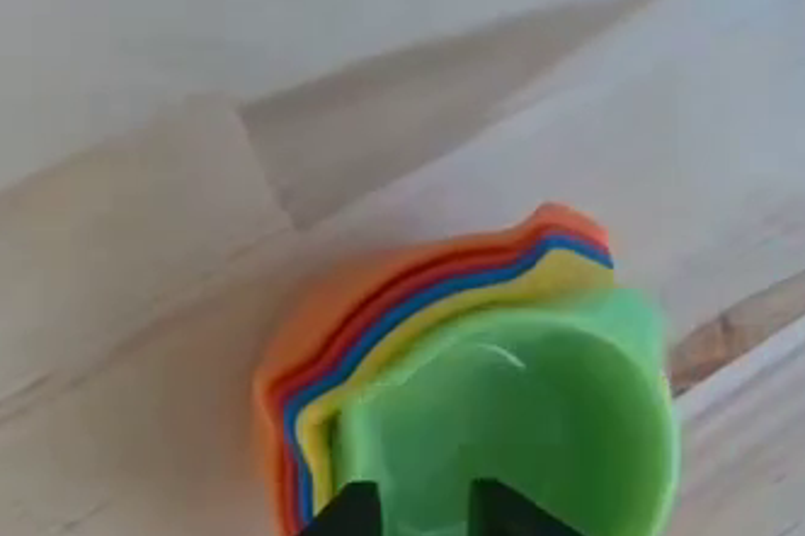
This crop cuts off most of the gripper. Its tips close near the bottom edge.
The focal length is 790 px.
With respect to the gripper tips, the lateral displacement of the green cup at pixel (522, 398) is 22 millimetres to the right.
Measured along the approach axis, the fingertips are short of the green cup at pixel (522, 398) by 49 millimetres.
